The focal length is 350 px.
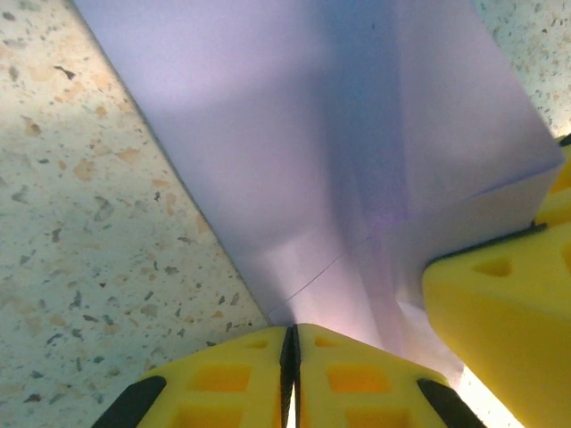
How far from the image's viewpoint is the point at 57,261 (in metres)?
0.070

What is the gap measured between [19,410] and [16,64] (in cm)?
6.9

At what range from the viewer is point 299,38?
84 millimetres

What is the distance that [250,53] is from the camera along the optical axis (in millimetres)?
80

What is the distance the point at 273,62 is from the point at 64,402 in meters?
0.089

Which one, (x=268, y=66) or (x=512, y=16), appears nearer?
(x=268, y=66)

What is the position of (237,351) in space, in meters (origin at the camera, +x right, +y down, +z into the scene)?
(-0.010, 0.029, 0.073)

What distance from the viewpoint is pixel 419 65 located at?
96mm

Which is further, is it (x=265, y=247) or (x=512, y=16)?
(x=512, y=16)

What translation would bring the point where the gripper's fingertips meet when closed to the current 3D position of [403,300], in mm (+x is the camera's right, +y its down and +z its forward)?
(34, -8, 10)

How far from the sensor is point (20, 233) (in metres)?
0.067

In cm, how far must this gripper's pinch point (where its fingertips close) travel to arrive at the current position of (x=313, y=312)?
1.0

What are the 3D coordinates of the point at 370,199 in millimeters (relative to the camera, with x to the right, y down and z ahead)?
(24, -4, 97)

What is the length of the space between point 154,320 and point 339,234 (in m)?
0.051

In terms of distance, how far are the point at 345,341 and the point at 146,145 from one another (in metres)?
0.061

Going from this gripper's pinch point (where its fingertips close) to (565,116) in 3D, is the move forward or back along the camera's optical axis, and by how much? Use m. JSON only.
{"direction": "forward", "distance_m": 0.037}

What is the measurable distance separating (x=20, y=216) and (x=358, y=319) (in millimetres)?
85

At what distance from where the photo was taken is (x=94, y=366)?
0.247ft

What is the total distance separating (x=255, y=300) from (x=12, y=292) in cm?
5.1

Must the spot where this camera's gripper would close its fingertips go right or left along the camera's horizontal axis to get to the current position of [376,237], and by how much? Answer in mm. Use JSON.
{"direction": "right", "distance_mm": 24}

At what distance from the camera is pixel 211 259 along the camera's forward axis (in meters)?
0.083

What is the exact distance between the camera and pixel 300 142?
87 millimetres

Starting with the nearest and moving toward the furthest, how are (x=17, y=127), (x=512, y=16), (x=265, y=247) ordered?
(x=17, y=127) < (x=265, y=247) < (x=512, y=16)

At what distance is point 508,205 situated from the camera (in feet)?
0.214

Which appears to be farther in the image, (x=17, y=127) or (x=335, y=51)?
(x=335, y=51)

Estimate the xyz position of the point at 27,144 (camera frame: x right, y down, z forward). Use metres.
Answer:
(-0.050, -0.013, 0.066)

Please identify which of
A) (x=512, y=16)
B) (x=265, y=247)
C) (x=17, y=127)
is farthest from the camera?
(x=512, y=16)
